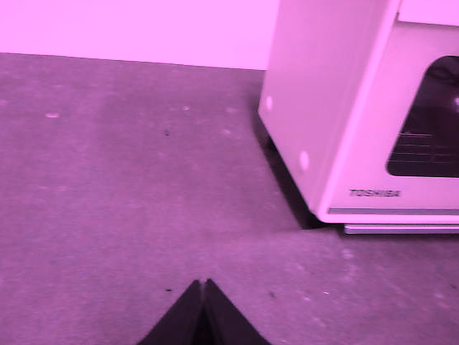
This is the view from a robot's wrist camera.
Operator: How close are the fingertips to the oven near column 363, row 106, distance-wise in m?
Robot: 0.187 m
